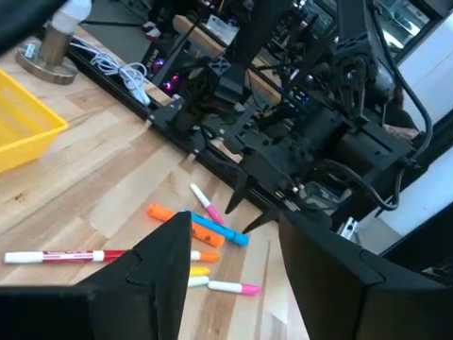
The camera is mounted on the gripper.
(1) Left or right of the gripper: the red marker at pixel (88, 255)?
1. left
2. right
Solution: 1
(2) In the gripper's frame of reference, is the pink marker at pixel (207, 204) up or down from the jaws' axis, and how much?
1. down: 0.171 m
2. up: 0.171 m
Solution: 1
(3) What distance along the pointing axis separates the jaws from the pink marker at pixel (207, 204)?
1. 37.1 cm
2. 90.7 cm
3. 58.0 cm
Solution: 1
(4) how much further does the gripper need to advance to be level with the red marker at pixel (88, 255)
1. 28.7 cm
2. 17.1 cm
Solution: 2
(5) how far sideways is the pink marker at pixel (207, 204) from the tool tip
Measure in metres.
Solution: Left: 0.017 m
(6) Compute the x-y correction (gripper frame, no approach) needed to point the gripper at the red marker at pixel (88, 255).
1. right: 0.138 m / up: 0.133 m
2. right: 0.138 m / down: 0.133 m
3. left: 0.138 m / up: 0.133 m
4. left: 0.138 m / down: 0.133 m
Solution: 4
